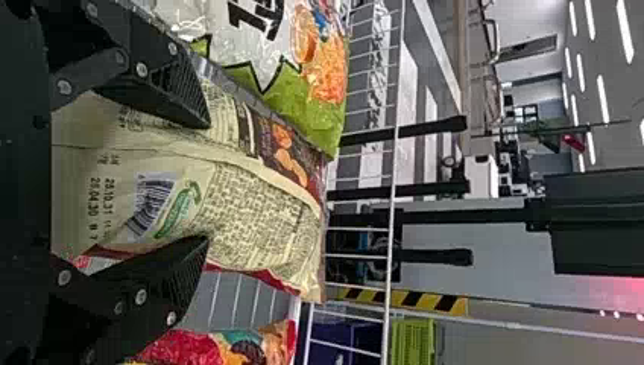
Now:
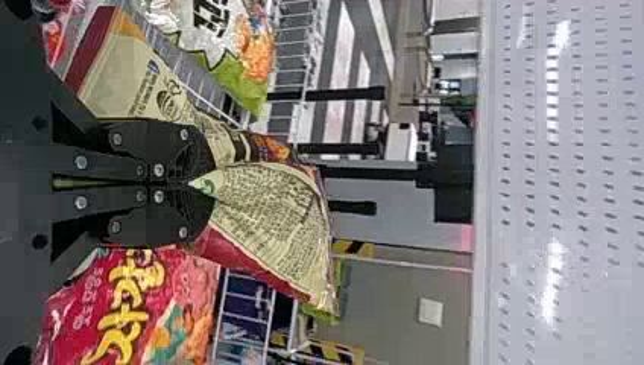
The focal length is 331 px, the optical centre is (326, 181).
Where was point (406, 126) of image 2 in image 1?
[483, 159]
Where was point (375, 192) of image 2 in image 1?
[469, 238]
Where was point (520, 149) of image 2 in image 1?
out of view
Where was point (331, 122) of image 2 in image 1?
[402, 162]
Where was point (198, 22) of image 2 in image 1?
[236, 17]
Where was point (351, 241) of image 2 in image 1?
[441, 295]
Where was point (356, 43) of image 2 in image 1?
[419, 78]
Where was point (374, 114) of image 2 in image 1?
[446, 150]
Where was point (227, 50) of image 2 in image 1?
[283, 60]
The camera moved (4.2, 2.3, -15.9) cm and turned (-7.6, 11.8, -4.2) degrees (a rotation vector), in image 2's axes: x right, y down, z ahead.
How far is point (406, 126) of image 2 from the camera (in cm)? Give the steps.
In image 1: (483, 159)
Lens distortion: small
Corrected for the turn = (483, 159) rotated by (7.6, -11.8, 4.2) degrees = (410, 126)
Shift in x = 410 - 406 = 4 px, too small to triangulate
Estimated depth ~ 516.7 cm
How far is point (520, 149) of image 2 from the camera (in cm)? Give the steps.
In image 1: out of view, so can't triangulate
Estimated depth ~ 39.2 cm
